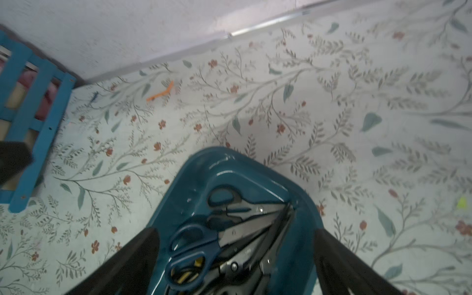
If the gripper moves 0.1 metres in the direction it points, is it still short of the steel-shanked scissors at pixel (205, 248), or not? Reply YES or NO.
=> NO
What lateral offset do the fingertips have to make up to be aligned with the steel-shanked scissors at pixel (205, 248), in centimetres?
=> left: 4 centimetres
